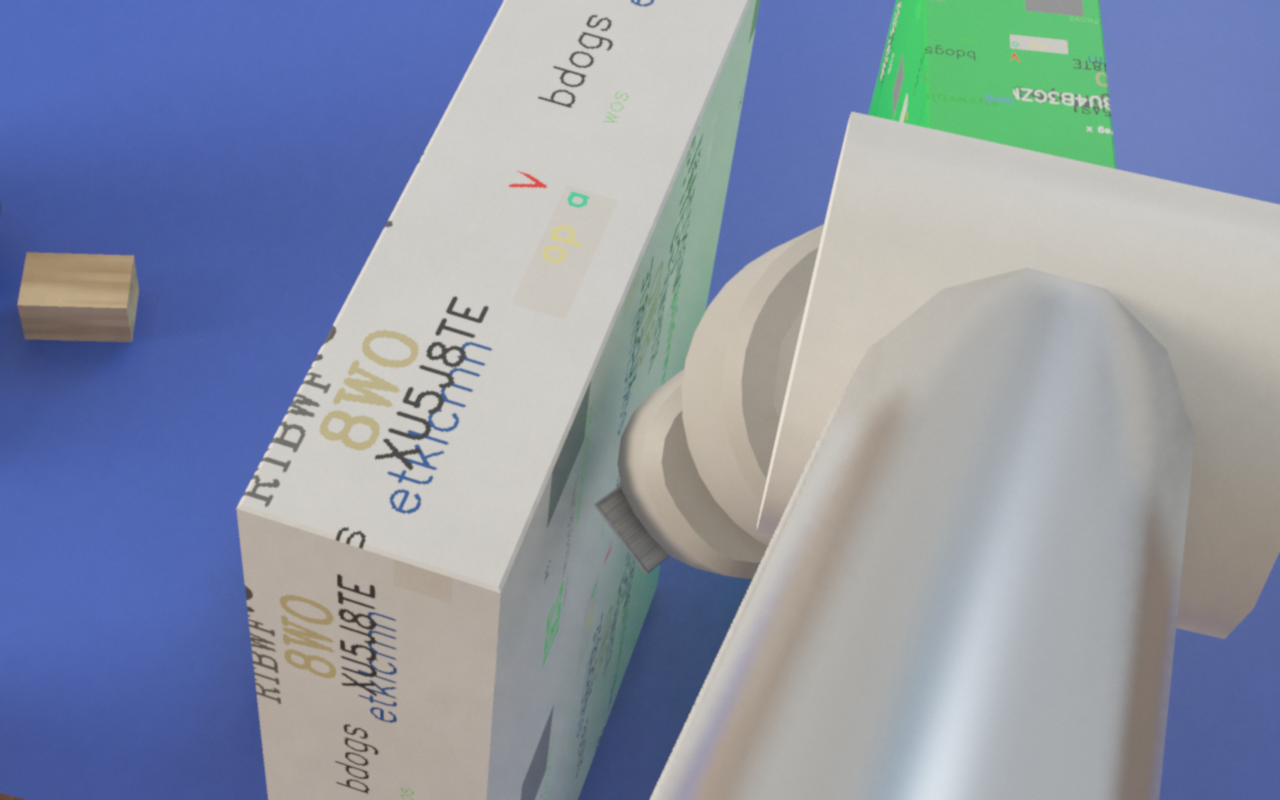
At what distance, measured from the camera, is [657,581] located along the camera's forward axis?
0.801m

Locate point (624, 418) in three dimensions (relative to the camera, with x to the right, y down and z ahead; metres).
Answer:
(-0.004, 0.005, 0.555)

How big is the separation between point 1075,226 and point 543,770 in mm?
345

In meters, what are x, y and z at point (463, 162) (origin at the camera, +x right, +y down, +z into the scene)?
(-0.041, -0.055, 0.509)

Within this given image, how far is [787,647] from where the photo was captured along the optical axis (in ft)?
0.713

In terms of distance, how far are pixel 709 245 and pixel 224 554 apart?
0.857 ft

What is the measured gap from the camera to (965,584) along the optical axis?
224mm

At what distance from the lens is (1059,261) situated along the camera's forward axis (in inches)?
12.04

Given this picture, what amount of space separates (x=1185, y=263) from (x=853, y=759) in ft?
0.452

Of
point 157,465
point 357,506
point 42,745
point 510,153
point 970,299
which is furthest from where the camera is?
point 157,465

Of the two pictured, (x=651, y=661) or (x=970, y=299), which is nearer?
(x=970, y=299)

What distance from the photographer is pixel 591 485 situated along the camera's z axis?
1.742ft

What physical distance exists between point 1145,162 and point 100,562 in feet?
1.571

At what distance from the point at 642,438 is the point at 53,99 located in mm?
549

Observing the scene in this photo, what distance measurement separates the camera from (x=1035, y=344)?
11.09 inches

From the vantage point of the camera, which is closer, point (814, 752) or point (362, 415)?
point (814, 752)

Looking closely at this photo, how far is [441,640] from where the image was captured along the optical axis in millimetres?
463

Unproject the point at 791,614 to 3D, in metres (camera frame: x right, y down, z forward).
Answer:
(0.016, 0.022, 0.226)

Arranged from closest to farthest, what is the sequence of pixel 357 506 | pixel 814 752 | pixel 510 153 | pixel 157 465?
pixel 814 752, pixel 357 506, pixel 510 153, pixel 157 465

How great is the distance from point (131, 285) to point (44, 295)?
0.033 metres

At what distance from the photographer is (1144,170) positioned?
955mm

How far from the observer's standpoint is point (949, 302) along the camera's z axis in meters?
0.299

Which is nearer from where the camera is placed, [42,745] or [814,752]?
[814,752]
